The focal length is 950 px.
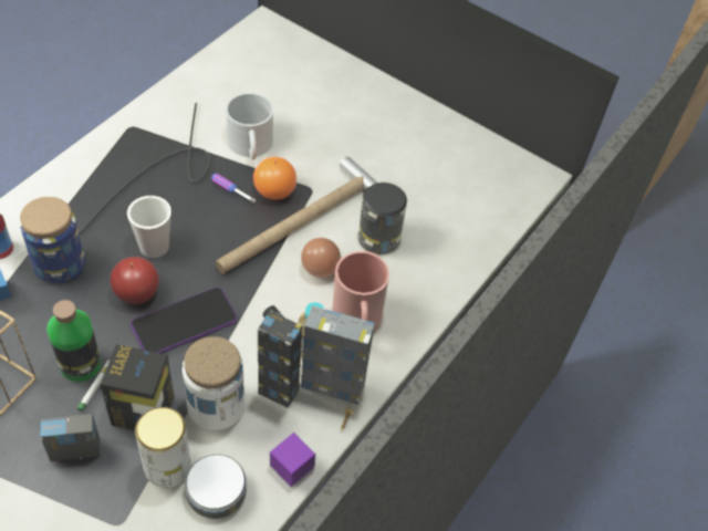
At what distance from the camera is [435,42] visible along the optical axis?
1761 mm

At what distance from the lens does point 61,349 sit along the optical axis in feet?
4.445

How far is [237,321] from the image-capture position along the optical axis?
1514mm

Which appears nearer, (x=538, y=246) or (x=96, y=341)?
(x=538, y=246)

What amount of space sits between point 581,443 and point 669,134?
82.5 centimetres

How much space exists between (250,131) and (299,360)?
0.496 metres

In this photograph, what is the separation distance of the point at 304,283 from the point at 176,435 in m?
0.401

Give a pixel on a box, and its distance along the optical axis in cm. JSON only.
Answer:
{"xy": [70, 437], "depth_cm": 129.9}

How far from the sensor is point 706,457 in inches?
82.87

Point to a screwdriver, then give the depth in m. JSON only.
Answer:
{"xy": [230, 186], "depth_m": 1.666}

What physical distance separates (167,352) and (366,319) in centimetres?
31.6

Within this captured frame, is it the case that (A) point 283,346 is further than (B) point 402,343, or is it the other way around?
(B) point 402,343

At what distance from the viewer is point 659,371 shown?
2234mm

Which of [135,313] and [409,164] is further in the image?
[409,164]

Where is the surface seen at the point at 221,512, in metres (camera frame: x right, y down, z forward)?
(-0.181, 0.339, 1.297)

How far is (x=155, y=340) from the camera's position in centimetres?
147.2

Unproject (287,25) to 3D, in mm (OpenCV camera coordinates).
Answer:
(-139, -496, 1962)

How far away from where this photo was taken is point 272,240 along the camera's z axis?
1595 millimetres

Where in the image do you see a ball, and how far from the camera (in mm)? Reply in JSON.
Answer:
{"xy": [320, 257], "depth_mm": 1529}

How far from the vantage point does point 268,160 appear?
5.370 ft

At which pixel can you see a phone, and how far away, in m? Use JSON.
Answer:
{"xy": [184, 321], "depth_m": 1.497}
